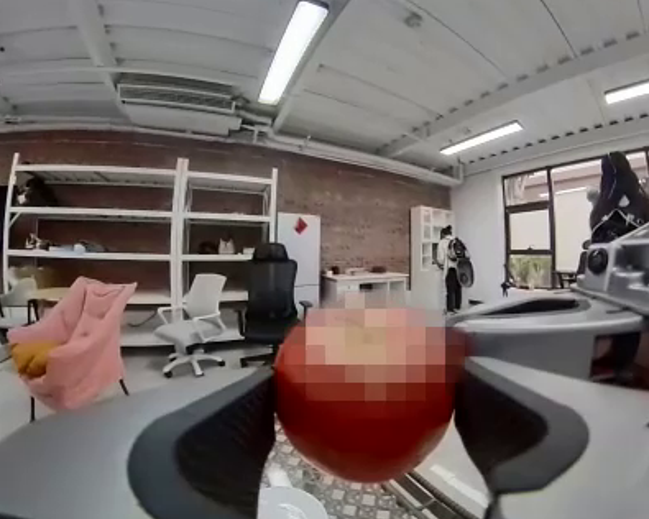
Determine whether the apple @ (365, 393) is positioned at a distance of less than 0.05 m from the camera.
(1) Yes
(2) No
(2) No
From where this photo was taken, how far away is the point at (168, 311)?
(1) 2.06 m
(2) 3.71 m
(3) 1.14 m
(1) 2.06 m
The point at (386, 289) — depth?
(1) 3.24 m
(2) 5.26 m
(1) 3.24 m
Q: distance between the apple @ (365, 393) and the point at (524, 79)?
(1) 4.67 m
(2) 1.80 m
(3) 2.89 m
(3) 2.89 m
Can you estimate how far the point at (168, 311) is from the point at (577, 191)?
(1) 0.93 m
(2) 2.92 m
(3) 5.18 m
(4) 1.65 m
(3) 5.18 m
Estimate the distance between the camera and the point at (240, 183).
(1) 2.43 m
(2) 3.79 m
(1) 2.43 m
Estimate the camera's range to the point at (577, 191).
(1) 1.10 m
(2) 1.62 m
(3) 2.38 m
(3) 2.38 m
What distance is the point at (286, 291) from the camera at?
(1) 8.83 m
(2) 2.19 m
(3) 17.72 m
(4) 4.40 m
(2) 2.19 m
